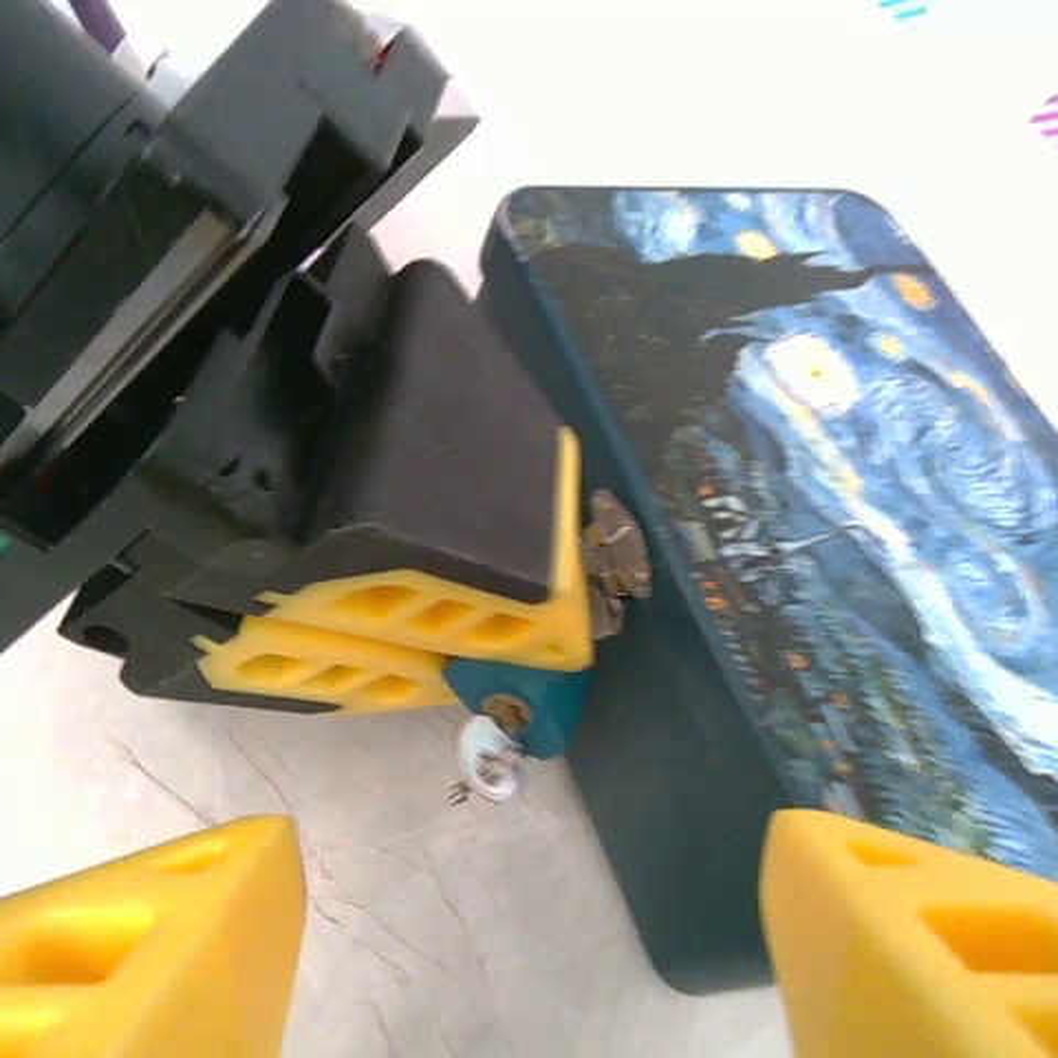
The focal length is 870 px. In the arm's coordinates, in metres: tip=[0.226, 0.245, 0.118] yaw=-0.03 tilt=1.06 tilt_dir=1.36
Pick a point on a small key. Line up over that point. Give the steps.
Small key: at (486, 761)
Going straight down, the gripper lands at: (373, 965)
Error right in the image ≈ 0.008 m
Error up in the image ≈ 0.026 m
Image right, in the arm's axes = (cos(yaw), sin(yaw)) = (cos(-0.03), sin(-0.03)) = (1.000, -0.030)
Image up, in the arm's axes = (-sin(yaw), cos(yaw)) = (0.030, 1.000)
Move = error right × image right + error up × image up = 0.008 × (1.000, -0.030) + 0.026 × (0.030, 1.000) = (0.009, 0.026) m
Goal = tip + move = (0.226, 0.245) + (0.009, 0.026) = (0.235, 0.271) m
Distance to move = √(0.009² + 0.026²) = 0.028 m
Lined up before the move (within 0.02 m)? 0.028 ≥ 0.02, so no
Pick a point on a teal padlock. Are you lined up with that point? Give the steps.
Teal padlock: at (541, 697)
Going straight down, the gripper lands at: (373, 965)
Error right in the image ≈ 0.014 m
Error up in the image ≈ 0.034 m
Image right, in the arm's axes = (cos(yaw), sin(yaw)) = (cos(-0.03), sin(-0.03)) = (1.000, -0.030)
Image up, in the arm's axes = (-sin(yaw), cos(yaw)) = (0.030, 1.000)
Move = error right × image right + error up × image up = 0.014 × (1.000, -0.030) + 0.034 × (0.030, 1.000) = (0.015, 0.034) m
Goal = tip + move = (0.226, 0.245) + (0.015, 0.034) = (0.241, 0.279) m
Distance to move = √(0.015² + 0.034²) = 0.037 m
Lined up (within 0.02 m)? 0.037 ≥ 0.02, so no
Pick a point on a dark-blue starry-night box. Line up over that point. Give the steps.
Dark-blue starry-night box: at (884, 530)
Going straight down, the gripper lands at: (373, 965)
Error right in the image ≈ 0.086 m
Error up in the image ≈ 0.075 m
Image right, in the arm's axes = (cos(yaw), sin(yaw)) = (cos(-0.03), sin(-0.03)) = (1.000, -0.030)
Image up, in the arm's axes = (-sin(yaw), cos(yaw)) = (0.030, 1.000)
Move = error right × image right + error up × image up = 0.086 × (1.000, -0.030) + 0.075 × (0.030, 1.000) = (0.088, 0.072) m
Goal = tip + move = (0.226, 0.245) + (0.088, 0.072) = (0.314, 0.317) m
Distance to move = √(0.088² + 0.072²) = 0.114 m
Lined up before the move (within 0.02 m)? 0.114 ≥ 0.02, so no
